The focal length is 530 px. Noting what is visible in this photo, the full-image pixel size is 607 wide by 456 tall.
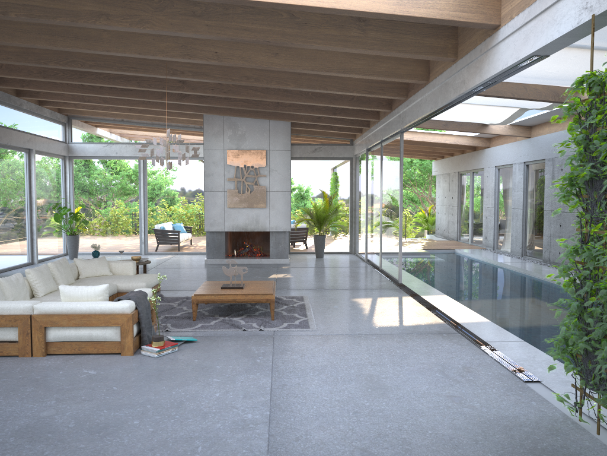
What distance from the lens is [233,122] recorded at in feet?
40.3

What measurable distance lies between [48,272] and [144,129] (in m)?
8.14

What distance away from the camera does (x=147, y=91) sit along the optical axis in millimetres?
10423

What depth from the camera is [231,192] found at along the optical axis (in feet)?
40.5

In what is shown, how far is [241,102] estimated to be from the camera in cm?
1051

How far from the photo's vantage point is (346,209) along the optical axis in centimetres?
1468

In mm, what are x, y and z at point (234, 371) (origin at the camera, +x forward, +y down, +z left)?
(4749, 1293, 624)

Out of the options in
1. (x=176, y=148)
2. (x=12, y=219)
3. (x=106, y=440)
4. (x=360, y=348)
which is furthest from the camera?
(x=12, y=219)

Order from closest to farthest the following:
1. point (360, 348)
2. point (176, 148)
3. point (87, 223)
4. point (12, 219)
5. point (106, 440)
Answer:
point (106, 440)
point (360, 348)
point (176, 148)
point (12, 219)
point (87, 223)

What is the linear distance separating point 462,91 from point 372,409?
3699mm

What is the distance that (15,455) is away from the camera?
3202 millimetres

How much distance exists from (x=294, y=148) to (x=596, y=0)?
445 inches

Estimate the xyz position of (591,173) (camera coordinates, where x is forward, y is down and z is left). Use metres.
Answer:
(3.36, -0.35, -1.84)

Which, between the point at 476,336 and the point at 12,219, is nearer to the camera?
the point at 476,336

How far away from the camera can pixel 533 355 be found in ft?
17.2

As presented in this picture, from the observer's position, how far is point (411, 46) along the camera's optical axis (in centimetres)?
593

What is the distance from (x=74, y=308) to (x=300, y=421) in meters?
2.75

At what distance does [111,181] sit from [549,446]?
43.4ft

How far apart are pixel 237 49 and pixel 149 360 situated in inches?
164

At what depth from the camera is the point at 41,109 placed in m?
12.6

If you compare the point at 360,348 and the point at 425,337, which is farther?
the point at 425,337

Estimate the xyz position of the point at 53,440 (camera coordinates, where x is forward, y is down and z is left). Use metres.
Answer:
(3.39, 1.37, 1.61)
